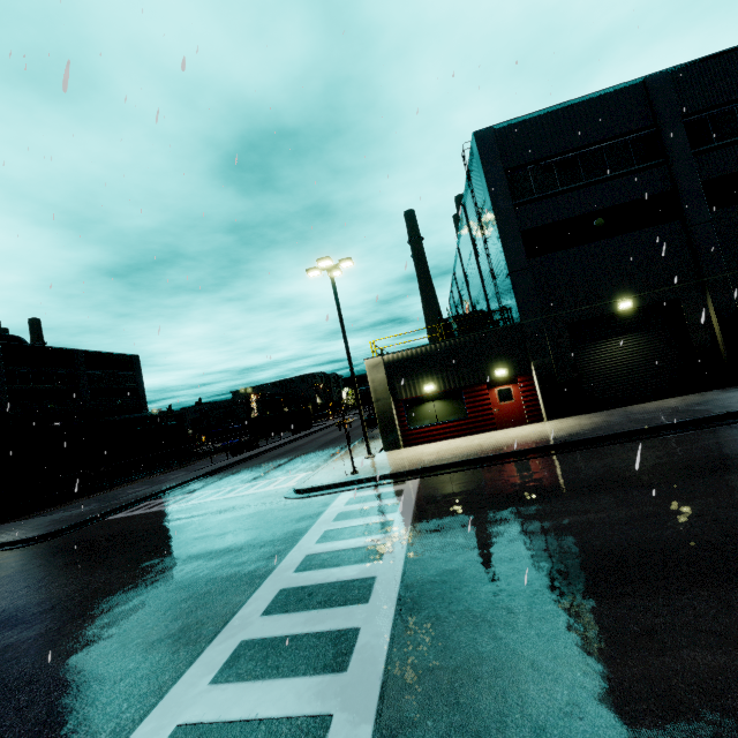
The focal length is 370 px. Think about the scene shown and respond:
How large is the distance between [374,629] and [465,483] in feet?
22.0

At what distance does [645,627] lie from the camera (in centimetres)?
412

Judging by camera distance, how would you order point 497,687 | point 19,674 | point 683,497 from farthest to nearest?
point 683,497 → point 19,674 → point 497,687

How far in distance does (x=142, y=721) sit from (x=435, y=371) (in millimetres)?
16227

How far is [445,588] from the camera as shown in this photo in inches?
227

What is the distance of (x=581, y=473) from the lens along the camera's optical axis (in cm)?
983

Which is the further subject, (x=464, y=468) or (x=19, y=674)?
(x=464, y=468)

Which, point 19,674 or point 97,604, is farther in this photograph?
point 97,604

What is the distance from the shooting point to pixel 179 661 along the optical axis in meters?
5.37

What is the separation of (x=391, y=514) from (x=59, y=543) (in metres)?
14.7

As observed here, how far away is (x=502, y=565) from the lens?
6074 mm

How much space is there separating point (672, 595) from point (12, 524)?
104 ft

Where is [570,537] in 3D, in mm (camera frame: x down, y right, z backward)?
(2978, 3547, -6504)

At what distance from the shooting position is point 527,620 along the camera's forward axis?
4.64m

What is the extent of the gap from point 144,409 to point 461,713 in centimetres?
5381

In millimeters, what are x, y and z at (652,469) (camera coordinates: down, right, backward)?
(2450, 6875, -8961)

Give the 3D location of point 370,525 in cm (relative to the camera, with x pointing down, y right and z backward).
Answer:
(396, 4, -934)

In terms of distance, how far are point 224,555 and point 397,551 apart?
485 centimetres

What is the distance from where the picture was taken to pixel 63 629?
285 inches

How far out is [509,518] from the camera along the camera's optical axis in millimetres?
7922

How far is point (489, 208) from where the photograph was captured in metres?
19.0

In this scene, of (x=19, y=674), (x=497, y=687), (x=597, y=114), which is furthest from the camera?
(x=597, y=114)

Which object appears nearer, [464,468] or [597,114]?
[464,468]
